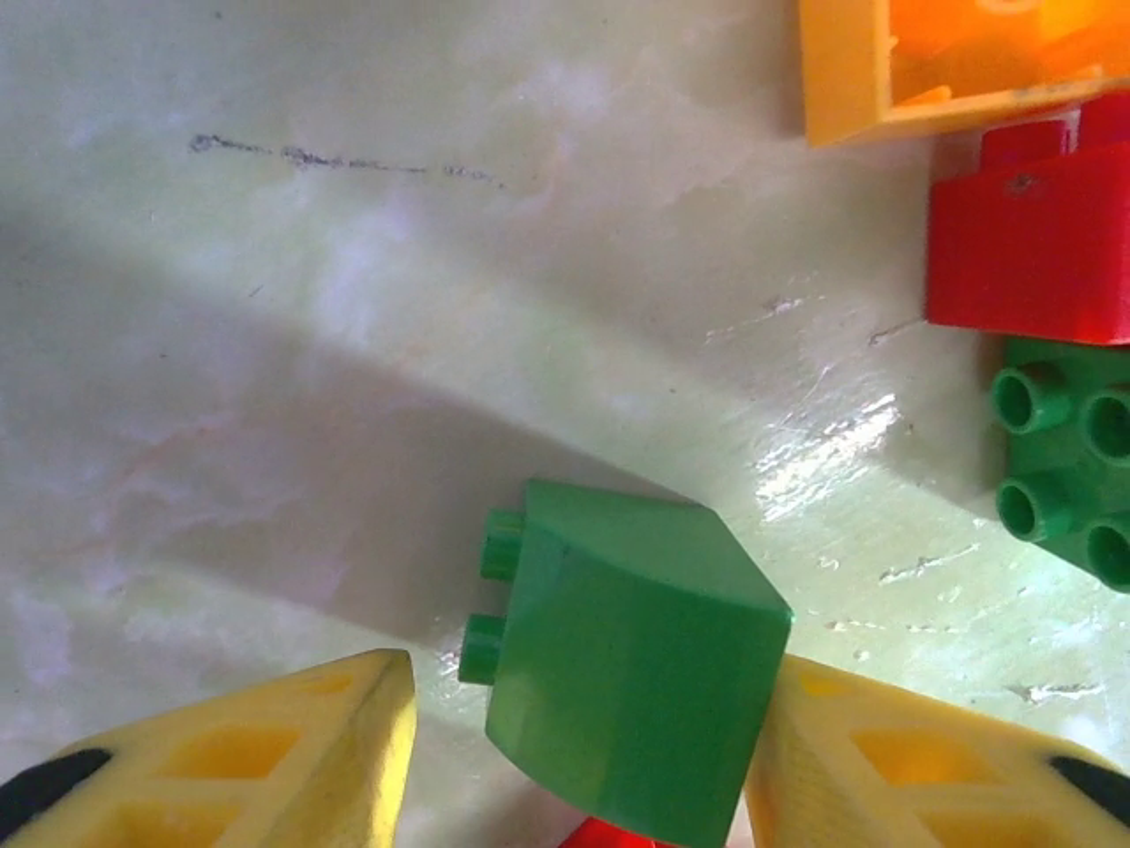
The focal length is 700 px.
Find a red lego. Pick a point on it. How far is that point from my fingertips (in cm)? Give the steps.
Where the fingertips would meet: pixel (573, 640), depth ≈ 9.5 cm
Red lego: pixel (1030, 234), depth ≈ 7.6 cm
Ahead = object depth - fingertip depth = 7.6 - 9.5 = -1.9 cm
Right of the fingertips ≈ 5.0 cm
Down from the fingertips ≈ -5.1 cm
Distance = √(ahead² + right² + down²) = √((-1.9)² + 5.0² + (-5.1)²) = 7.4 cm
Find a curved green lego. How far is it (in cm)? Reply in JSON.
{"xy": [632, 666], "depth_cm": 7.6}
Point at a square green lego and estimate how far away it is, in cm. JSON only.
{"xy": [1062, 396], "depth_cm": 8.7}
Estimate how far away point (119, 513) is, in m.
0.10
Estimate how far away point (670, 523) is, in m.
0.09
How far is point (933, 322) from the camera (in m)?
0.10
